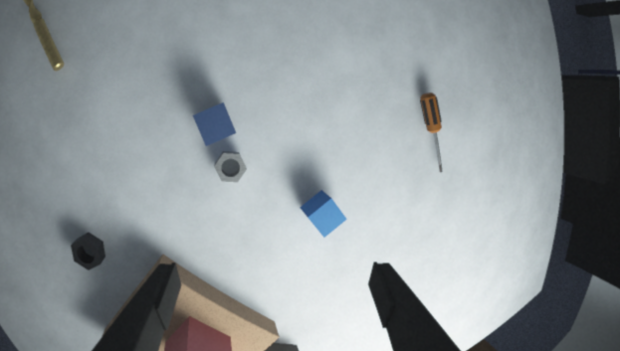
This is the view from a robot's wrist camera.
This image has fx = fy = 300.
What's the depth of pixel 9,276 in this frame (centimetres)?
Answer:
21.1
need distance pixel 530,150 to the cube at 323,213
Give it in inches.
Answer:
15.3
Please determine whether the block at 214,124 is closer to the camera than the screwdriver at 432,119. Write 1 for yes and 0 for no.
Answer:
1
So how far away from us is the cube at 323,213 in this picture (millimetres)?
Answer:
274
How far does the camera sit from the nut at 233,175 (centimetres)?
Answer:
26.1
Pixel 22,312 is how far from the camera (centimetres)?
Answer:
22.3
